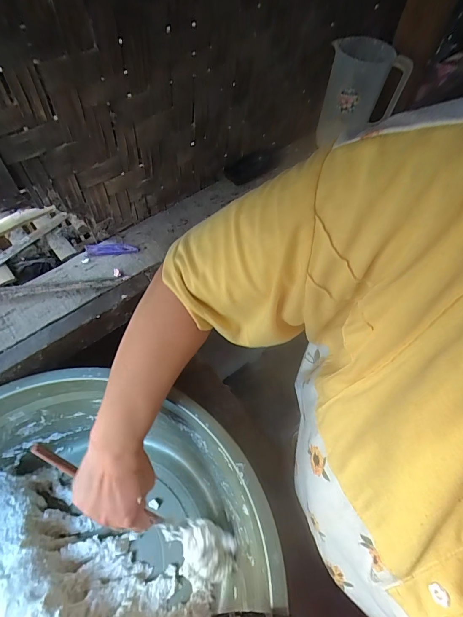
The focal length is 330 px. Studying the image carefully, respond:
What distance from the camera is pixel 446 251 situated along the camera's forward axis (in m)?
0.162

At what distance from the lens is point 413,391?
0.193 metres

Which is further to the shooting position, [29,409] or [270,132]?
[270,132]

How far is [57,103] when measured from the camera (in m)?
0.399

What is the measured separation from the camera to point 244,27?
0.469 meters

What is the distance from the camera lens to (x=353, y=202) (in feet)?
0.594

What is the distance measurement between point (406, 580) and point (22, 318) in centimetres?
54.3

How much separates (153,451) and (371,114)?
2.431 ft

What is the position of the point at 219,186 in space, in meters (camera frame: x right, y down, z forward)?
(-0.023, -0.246, 0.671)

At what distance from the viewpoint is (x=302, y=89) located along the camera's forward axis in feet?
2.163

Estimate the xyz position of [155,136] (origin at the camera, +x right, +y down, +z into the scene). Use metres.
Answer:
(-0.119, -0.268, 0.516)

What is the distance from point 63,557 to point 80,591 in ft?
0.146

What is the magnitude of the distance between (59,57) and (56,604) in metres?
0.603

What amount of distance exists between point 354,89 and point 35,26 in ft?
1.693

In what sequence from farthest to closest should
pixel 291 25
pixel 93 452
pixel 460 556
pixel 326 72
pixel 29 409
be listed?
pixel 326 72 > pixel 291 25 > pixel 29 409 > pixel 93 452 > pixel 460 556

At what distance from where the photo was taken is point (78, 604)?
37.8 cm

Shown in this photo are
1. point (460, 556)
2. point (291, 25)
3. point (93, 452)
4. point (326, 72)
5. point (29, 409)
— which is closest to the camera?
point (460, 556)

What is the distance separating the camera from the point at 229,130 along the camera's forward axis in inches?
24.18

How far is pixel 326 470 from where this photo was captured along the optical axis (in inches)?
10.30

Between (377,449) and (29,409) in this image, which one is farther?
(29,409)

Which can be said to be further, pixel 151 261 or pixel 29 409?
pixel 151 261

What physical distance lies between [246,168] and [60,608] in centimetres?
72.9

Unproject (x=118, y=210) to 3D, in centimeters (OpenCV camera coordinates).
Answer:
(-19.5, -17.0, 57.2)
